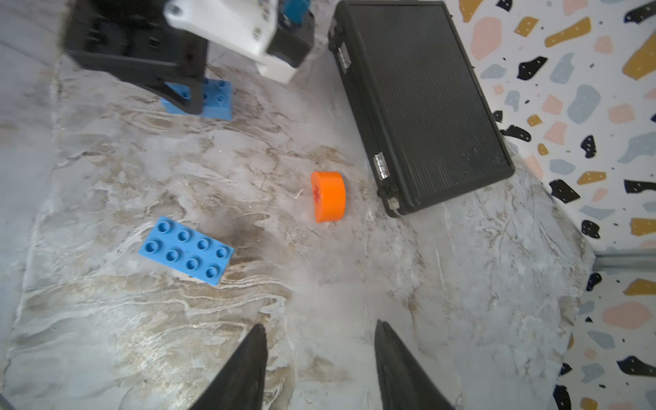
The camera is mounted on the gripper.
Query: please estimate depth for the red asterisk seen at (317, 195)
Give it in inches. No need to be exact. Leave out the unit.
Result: 12
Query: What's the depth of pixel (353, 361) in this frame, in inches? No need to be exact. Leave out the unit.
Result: 11
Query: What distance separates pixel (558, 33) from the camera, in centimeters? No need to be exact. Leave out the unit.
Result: 36
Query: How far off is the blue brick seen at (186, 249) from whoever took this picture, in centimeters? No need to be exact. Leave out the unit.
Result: 19
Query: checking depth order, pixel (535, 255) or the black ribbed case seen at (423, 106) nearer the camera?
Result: black ribbed case seen at (423, 106)
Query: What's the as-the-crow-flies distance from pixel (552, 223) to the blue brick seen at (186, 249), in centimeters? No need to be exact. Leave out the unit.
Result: 62
